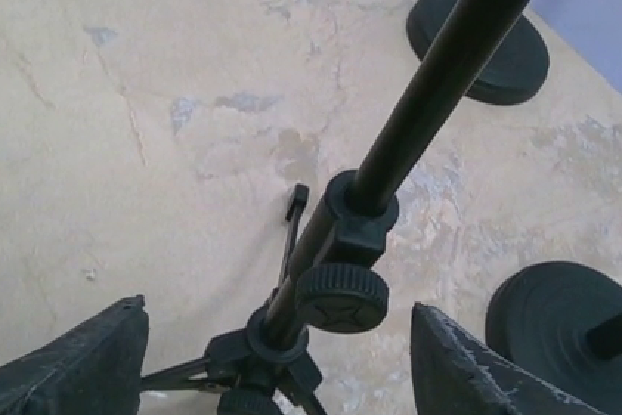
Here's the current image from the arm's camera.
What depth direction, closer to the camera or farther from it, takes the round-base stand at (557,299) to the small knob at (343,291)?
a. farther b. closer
b
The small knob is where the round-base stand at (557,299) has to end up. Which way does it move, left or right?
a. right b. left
b
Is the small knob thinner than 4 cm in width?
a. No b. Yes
b
